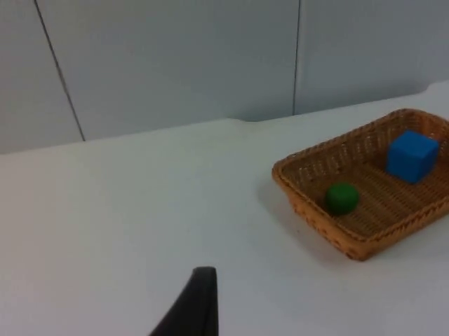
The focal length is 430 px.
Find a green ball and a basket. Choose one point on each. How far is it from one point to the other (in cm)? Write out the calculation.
Green ball: at (341, 197), depth ≈ 56.9 cm
Basket: at (316, 216), depth ≈ 53.2 cm
Difference across the image ≈ 4.6 cm
Depth difference = 56.9 − 53.2 = 3.7 cm
Total distance = √(difference across the image² + depth difference²) = √(4.6² + 3.7²) = 5.9 cm
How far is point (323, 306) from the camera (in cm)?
50.1
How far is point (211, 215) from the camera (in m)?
0.622
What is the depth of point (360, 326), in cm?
48.1
